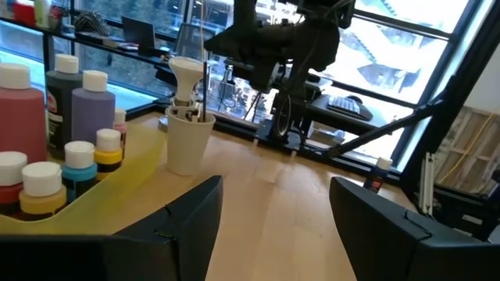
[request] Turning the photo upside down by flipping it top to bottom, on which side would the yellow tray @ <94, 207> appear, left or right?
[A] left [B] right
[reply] [A]
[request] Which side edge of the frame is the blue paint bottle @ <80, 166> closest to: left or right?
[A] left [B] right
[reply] [A]
